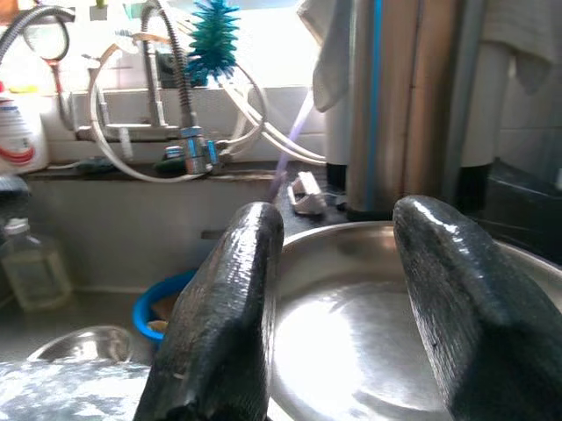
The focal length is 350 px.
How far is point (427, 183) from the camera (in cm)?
32.1
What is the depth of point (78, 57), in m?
0.59
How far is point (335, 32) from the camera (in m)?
0.37
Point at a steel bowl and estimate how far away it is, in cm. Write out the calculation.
Pixel: (97, 342)
Opposite edges: (46, 343), (132, 343)
Apparent span = 132 − 46 = 86 px
Real span ≈ 11.9 cm
Distance = focal length × real span ÷ apparent span = 350 × 11.9 ÷ 86 = 48.4 cm
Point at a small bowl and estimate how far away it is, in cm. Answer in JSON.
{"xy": [143, 315], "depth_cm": 52.3}
